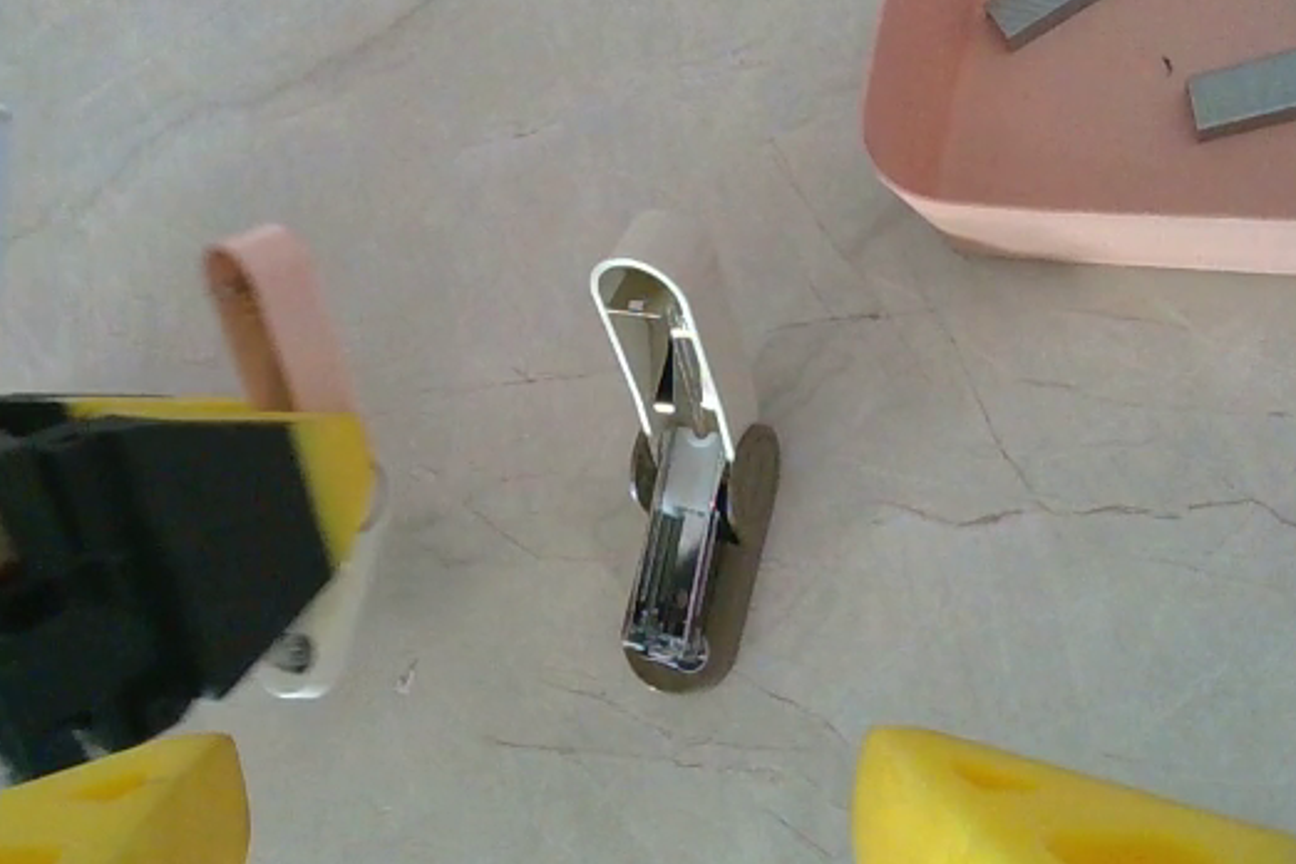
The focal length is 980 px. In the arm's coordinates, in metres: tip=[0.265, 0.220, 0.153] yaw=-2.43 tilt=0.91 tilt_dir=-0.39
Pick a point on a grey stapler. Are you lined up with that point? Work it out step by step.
Grey stapler: at (686, 490)
Spot straight below the gripper: (875, 757)
Offset right in the picture ≈ -0.031 m
Offset up in the picture ≈ 0.059 m
Picture right, in the arm's axes = (cos(yaw), sin(yaw)) = (cos(-2.43), sin(-2.43)) = (-0.757, -0.653)
Picture up, in the arm's axes = (-sin(yaw), cos(yaw)) = (0.653, -0.757)
Move = offset right × picture right + offset up × picture up = -0.031 × (-0.757, -0.653) + 0.059 × (0.653, -0.757) = (0.062, -0.024) m
New position = tip + move = (0.265, 0.220) + (0.062, -0.024) = (0.327, 0.196) m
Distance to move = √(0.062² + (-0.024)²) = 0.066 m
Lined up (within 0.02 m)? 0.066 ≥ 0.02, so no
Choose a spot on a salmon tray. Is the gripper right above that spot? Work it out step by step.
Salmon tray: at (1086, 217)
Spot straight below the gripper: (875, 757)
Offset right in the picture ≈ 0.058 m
Offset up in the picture ≈ 0.093 m
Picture right, in the arm's axes = (cos(yaw), sin(yaw)) = (cos(-2.43), sin(-2.43)) = (-0.757, -0.653)
Picture up, in the arm's axes = (-sin(yaw), cos(yaw)) = (0.653, -0.757)
Move = offset right × picture right + offset up × picture up = 0.058 × (-0.757, -0.653) + 0.093 × (0.653, -0.757) = (0.017, -0.108) m
New position = tip + move = (0.265, 0.220) + (0.017, -0.108) = (0.282, 0.112) m
Distance to move = √(0.017² + (-0.108)²) = 0.109 m
Lined up (within 0.02 m)? 0.109 ≥ 0.02, so no
